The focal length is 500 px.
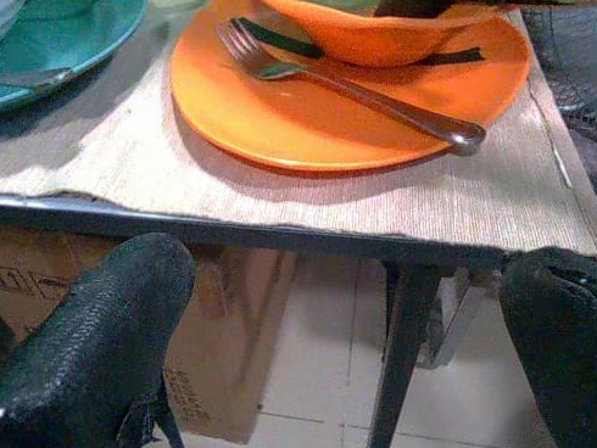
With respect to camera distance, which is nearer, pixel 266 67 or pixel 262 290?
pixel 266 67

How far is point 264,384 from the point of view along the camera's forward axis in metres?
0.838

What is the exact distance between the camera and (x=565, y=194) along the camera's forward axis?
238mm

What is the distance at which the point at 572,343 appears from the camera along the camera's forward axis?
0.248 ft

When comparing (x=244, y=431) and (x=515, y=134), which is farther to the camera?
(x=244, y=431)

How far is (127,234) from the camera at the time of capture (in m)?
0.250

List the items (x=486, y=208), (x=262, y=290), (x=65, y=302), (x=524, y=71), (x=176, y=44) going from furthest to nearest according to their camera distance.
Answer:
(x=262, y=290) → (x=176, y=44) → (x=524, y=71) → (x=486, y=208) → (x=65, y=302)

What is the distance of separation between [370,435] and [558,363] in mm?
546

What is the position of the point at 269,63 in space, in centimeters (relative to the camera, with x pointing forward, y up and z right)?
(30.0, 9.7, -1.7)

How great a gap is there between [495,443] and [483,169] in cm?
69.7

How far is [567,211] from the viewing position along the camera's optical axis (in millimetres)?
231

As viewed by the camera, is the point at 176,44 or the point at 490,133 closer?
the point at 490,133

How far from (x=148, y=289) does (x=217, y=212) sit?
160 millimetres

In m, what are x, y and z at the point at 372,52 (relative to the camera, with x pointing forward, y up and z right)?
(0.274, 0.095, 0.041)

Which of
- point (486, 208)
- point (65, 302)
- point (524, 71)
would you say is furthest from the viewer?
point (524, 71)

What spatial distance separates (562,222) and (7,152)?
0.938 ft

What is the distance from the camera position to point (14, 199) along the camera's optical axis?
0.816 ft

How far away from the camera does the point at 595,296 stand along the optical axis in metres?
0.074

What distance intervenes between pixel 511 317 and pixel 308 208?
0.493 feet

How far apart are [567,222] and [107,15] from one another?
0.308m

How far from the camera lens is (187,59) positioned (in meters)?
0.304

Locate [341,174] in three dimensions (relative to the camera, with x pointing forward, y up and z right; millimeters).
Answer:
(250, 25, 22)

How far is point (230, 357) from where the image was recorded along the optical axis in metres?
0.624
